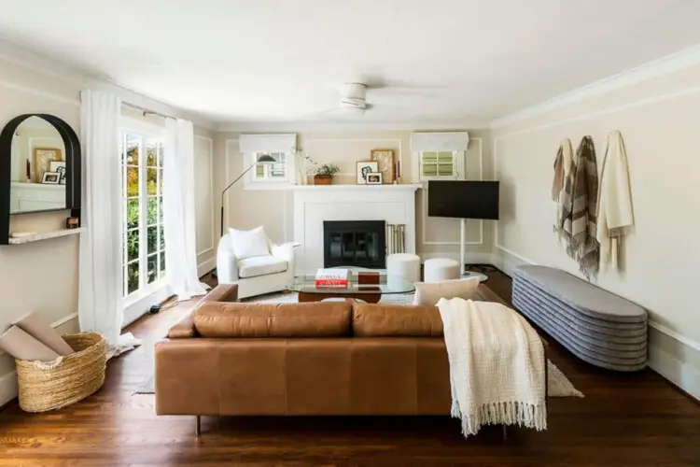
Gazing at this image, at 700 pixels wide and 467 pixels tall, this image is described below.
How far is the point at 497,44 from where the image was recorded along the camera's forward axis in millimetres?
2959

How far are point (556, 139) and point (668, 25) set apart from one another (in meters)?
2.39

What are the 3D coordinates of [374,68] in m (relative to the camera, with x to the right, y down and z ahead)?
(0.20, -1.30, 3.57)

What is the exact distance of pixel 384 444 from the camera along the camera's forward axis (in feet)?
8.00

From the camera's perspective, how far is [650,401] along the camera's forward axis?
2.91m

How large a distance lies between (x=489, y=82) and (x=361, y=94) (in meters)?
1.19

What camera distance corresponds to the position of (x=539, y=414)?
2252mm

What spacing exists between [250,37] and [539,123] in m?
3.83

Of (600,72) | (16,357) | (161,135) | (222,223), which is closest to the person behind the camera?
(16,357)

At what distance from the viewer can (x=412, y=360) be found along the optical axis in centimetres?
234

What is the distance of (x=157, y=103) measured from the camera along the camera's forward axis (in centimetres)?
501

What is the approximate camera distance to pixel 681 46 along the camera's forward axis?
2926 mm

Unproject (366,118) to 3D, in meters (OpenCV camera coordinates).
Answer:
(0.23, -1.65, 6.47)

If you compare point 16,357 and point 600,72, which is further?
point 600,72

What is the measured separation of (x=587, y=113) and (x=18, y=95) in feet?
15.1

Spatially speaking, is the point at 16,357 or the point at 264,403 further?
the point at 16,357

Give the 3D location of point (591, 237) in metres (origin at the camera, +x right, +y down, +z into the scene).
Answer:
(2.11, 0.04, 3.94)

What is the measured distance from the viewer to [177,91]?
4.44 m

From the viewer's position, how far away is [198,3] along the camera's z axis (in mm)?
2270

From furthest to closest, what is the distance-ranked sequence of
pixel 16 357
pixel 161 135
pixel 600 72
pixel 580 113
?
pixel 161 135 → pixel 580 113 → pixel 600 72 → pixel 16 357

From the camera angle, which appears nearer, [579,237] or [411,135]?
[579,237]

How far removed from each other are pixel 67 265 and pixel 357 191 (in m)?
4.19

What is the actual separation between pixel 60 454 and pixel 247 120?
16.6 ft
